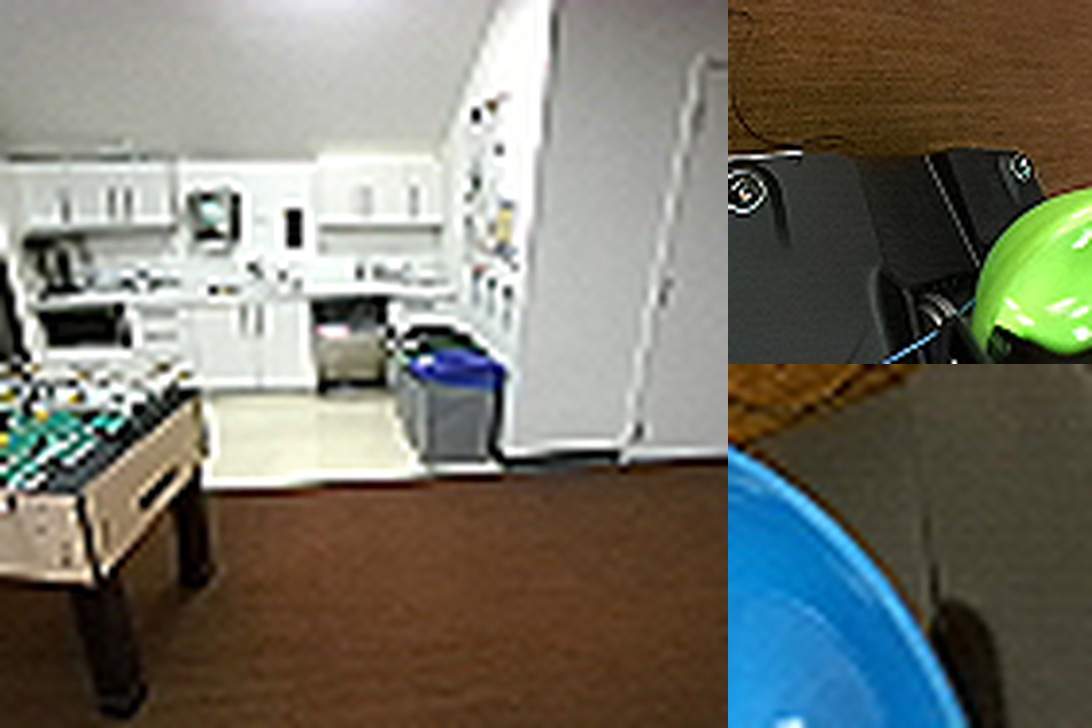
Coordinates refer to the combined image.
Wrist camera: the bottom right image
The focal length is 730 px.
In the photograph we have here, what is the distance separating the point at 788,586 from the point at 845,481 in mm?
439

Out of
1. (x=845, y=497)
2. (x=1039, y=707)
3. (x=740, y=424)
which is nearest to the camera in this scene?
(x=1039, y=707)

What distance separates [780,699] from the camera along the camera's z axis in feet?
0.591

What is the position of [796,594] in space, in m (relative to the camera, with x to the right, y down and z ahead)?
(-0.027, 0.012, 0.173)

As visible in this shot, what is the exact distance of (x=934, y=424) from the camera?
51.7 centimetres

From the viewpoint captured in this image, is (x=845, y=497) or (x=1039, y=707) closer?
(x=1039, y=707)

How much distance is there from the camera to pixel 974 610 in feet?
1.525

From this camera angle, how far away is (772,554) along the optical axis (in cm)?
16.7

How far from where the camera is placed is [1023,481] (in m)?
0.476

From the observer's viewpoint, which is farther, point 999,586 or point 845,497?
point 845,497

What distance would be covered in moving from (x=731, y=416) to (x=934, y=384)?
37.7cm

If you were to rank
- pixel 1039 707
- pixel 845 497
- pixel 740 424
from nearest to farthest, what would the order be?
pixel 1039 707
pixel 845 497
pixel 740 424

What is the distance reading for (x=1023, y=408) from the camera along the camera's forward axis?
0.490m

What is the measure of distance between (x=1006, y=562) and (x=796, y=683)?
301mm

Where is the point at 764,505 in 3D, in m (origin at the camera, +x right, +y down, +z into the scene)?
(-0.030, -0.008, 0.150)

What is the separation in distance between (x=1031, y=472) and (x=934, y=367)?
11.6 cm

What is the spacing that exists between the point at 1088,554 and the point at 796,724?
30.0 cm

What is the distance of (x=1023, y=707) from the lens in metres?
0.435

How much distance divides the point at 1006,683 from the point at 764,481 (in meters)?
0.326

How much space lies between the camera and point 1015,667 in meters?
0.444

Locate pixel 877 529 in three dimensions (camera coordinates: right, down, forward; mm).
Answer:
(-25, -12, 557)

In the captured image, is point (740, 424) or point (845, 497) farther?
point (740, 424)

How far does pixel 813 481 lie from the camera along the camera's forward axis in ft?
2.097
